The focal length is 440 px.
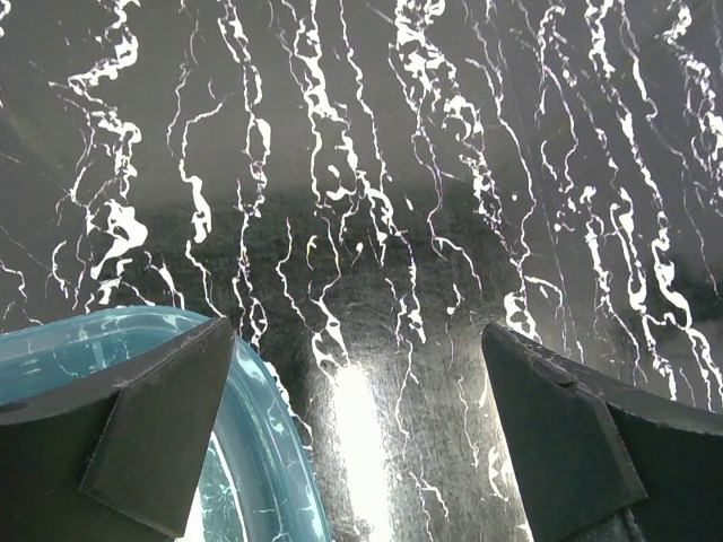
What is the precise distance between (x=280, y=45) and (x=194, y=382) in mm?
351

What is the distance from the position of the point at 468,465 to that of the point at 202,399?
0.269 metres

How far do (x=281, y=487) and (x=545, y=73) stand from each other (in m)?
0.448

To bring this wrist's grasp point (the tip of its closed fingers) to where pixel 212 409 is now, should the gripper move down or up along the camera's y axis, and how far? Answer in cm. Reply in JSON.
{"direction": "down", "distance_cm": 2.1}

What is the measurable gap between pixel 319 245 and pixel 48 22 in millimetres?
273

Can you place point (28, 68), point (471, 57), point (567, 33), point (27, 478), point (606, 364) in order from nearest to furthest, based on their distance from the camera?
point (27, 478), point (28, 68), point (606, 364), point (471, 57), point (567, 33)

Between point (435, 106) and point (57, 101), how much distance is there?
30.7cm

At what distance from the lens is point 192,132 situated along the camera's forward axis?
0.346m

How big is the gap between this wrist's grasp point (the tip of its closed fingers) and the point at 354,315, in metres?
0.193

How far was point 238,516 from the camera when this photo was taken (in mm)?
291

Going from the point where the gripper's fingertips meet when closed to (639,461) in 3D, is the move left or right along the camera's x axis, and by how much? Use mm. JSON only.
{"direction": "right", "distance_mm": 44}

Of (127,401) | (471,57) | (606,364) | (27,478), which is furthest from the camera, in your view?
(471,57)

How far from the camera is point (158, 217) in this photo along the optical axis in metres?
0.325

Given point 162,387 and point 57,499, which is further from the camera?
point 162,387

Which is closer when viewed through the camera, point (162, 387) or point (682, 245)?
point (162, 387)

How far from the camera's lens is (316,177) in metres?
0.361

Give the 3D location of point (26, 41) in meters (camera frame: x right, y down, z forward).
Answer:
(-0.256, -0.178, 0.332)

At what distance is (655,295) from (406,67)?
0.317m

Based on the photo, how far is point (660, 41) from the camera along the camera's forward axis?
49.5 cm

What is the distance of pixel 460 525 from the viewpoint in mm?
323

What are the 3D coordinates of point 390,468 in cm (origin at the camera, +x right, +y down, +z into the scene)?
(2.0, 14.1, 32.2)

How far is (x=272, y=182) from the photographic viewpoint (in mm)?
351

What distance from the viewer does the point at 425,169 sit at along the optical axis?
38.6cm

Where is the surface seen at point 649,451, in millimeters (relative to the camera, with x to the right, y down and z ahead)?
(42, 26, 64)

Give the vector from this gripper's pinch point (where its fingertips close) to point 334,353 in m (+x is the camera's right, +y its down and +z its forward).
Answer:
(-0.019, 0.040, 0.182)

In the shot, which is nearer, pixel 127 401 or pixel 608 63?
pixel 127 401

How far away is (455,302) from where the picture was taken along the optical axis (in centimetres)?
36.3
